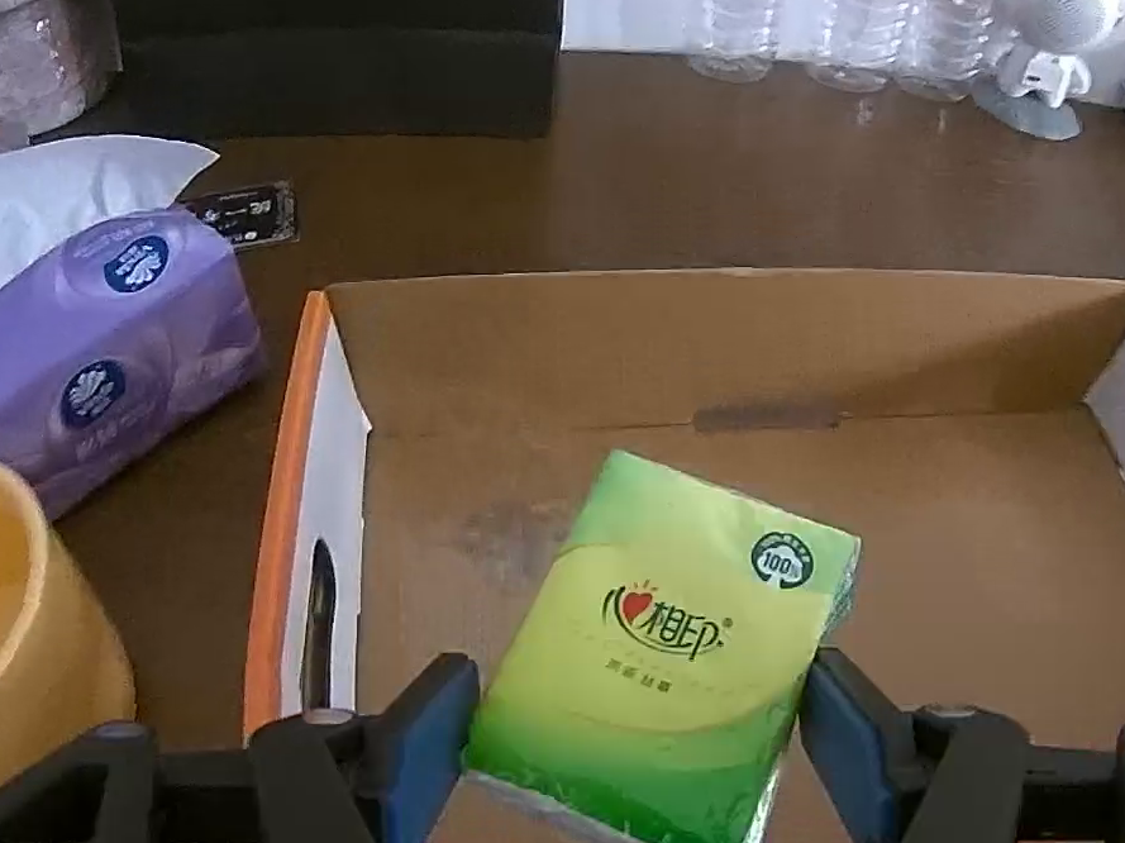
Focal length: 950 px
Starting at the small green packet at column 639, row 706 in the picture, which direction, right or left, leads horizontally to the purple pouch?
left
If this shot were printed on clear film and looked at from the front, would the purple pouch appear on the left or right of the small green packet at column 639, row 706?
left
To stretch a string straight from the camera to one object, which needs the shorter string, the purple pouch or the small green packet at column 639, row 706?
the small green packet
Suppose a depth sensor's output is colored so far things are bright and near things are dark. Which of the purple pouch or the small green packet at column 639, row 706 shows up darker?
the small green packet
